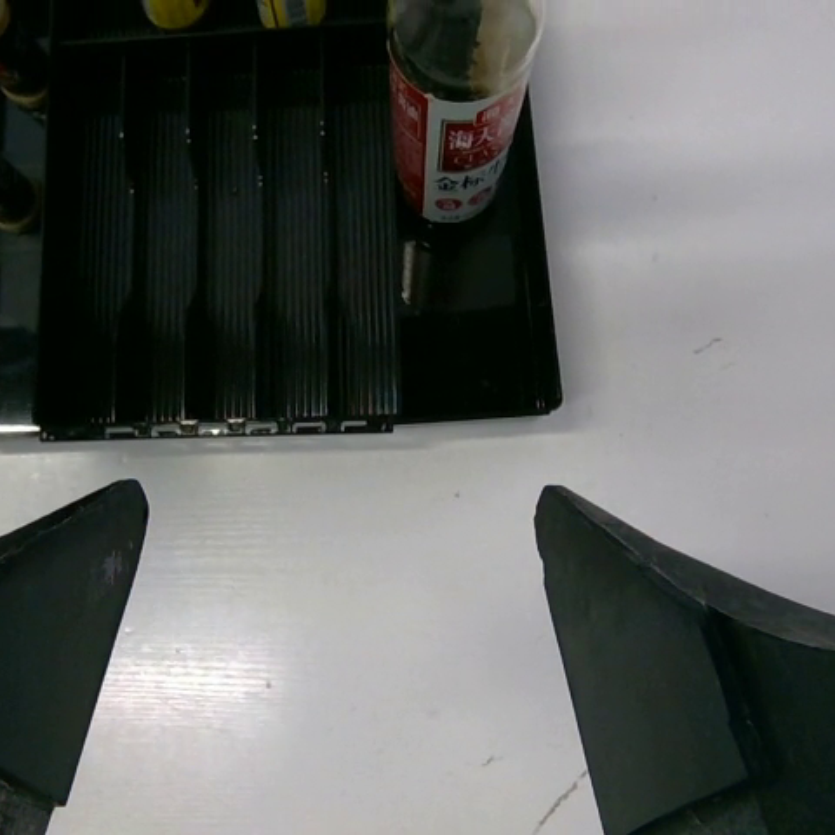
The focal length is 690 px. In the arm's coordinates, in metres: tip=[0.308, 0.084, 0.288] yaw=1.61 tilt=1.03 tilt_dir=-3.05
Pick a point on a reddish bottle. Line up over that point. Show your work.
Reddish bottle: pixel (461, 53)
Going straight down, the gripper lands at: (398, 514)
Error right in the image ≈ 0.036 m
Error up in the image ≈ 0.178 m
Image right, in the arm's axes = (cos(yaw), sin(yaw)) = (cos(1.61), sin(1.61)) = (-0.039, 0.999)
Image up, in the arm's axes = (-sin(yaw), cos(yaw)) = (-0.999, -0.039)
Move = error right × image right + error up × image up = 0.036 × (-0.039, 0.999) + 0.178 × (-0.999, -0.039) = (-0.179, 0.029) m
New position = tip + move = (0.308, 0.084) + (-0.179, 0.029) = (0.129, 0.113) m
Length of the move = √((-0.179)² + 0.029²) = 0.181 m
Lined up already (within 0.02 m)? 0.181 ≥ 0.02, so no
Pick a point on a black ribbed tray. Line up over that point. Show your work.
Black ribbed tray: pixel (230, 277)
Going straight down, the gripper lands at: (398, 514)
Error right in the image ≈ -0.105 m
Error up in the image ≈ 0.151 m
Image right, in the arm's axes = (cos(yaw), sin(yaw)) = (cos(1.61), sin(1.61)) = (-0.039, 0.999)
Image up, in the arm's axes = (-sin(yaw), cos(yaw)) = (-0.999, -0.039)
Move = error right × image right + error up × image up = -0.105 × (-0.039, 0.999) + 0.151 × (-0.999, -0.039) = (-0.147, -0.111) m
New position = tip + move = (0.308, 0.084) + (-0.147, -0.111) = (0.161, -0.027) m
Length of the move = √((-0.147)² + (-0.111)²) = 0.184 m
Lined up already (within 0.02 m)? 0.184 ≥ 0.02, so no
